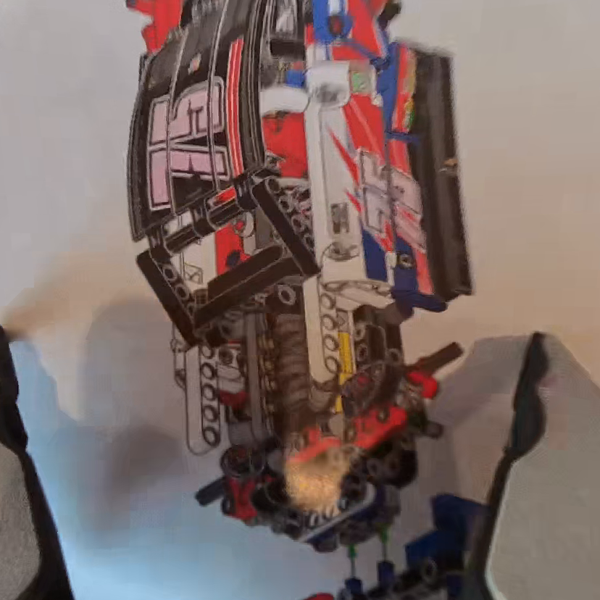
The range from the camera to the surface at column 280, row 540 is 5.4 inches.
The 3D distance between the surface at column 114, row 172 and the surface at column 280, row 540 comes to 4.0 inches.
The depth of the surface at column 222, row 428 is 5.5 inches.
The surface at column 140, row 144 lies at roughly 6.0 inches from the camera.
In this image, the depth of the surface at column 114, row 172 is roughly 6.0 inches.
